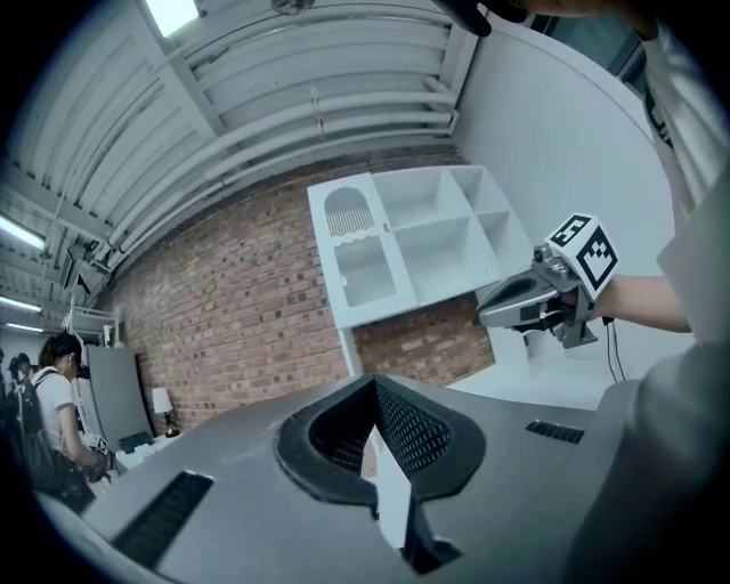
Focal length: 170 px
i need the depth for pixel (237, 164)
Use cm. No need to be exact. About 88cm from the camera.
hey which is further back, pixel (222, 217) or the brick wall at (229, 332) Looks like pixel (222, 217).
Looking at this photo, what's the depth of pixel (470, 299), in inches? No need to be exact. I'd estimate 36in.
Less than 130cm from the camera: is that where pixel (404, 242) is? yes
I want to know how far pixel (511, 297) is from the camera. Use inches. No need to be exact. Roughly 8in.
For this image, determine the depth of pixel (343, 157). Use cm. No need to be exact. It's 116cm away.
